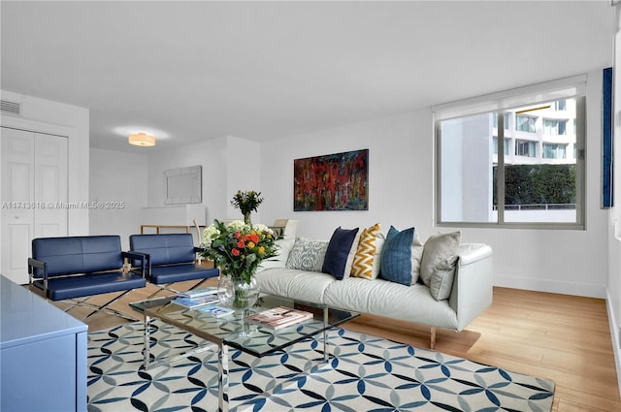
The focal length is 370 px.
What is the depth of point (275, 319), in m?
2.07
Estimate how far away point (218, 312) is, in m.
2.17
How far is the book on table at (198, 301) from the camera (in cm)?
237.9
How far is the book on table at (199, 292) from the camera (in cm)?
258.8
